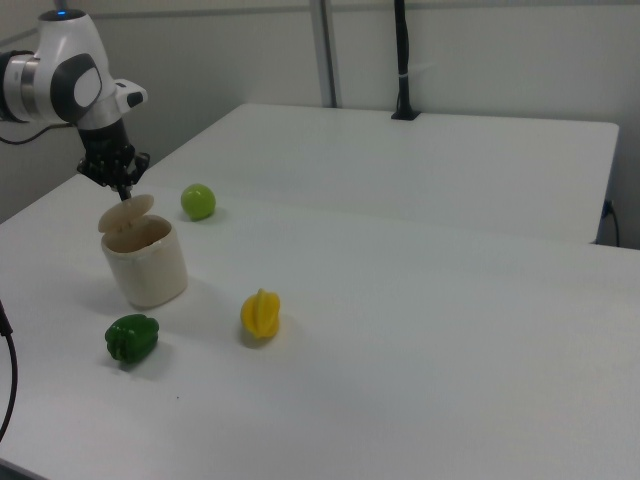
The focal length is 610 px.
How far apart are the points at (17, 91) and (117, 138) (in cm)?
19.9
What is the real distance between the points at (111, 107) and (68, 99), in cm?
12.8
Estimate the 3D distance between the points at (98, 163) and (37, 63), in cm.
24.9
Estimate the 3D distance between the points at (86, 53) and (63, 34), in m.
0.042
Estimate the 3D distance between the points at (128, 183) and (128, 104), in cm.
15.9
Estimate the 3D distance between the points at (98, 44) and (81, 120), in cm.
12.7
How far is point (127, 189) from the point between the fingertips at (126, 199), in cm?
3.1
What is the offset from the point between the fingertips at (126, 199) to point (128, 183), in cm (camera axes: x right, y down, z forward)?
1.5, -2.7, -3.4
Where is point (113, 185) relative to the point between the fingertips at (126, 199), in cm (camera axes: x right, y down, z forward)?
-1.1, -2.3, -4.0
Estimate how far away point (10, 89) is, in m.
0.857
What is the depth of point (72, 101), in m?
0.872
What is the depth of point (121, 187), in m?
1.125
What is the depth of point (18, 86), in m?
0.854
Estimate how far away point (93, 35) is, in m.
0.923
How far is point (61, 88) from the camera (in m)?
0.855
